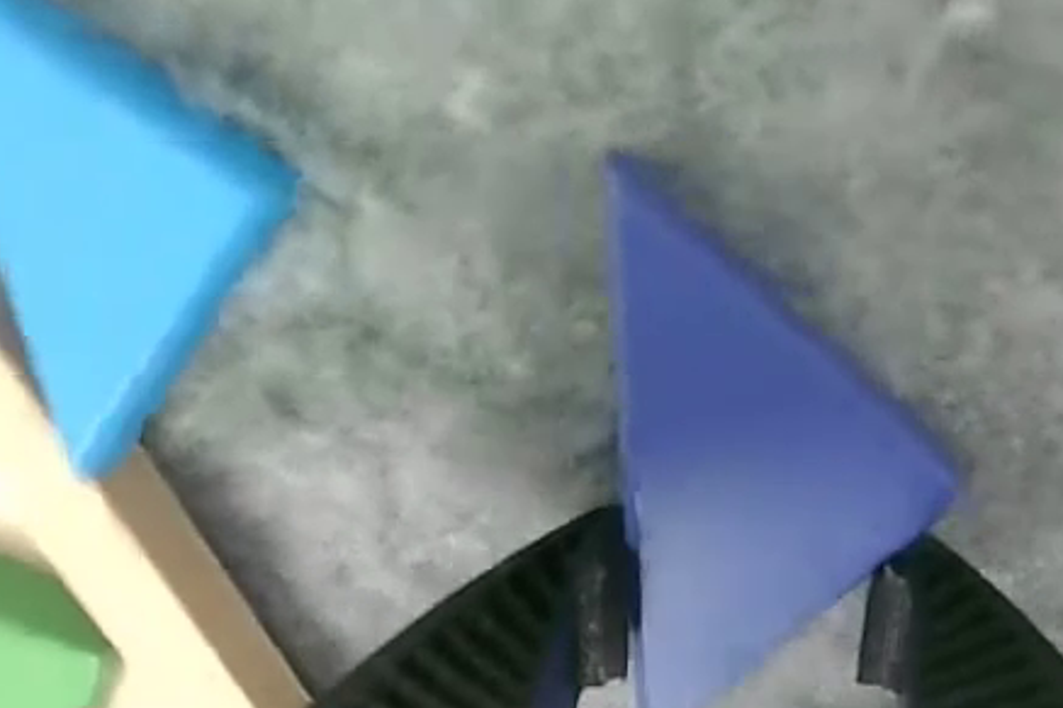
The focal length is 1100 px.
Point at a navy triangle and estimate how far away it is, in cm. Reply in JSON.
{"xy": [747, 451], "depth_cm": 10.5}
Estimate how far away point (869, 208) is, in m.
0.102
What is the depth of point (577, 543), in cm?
11.2
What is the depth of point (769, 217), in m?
0.103
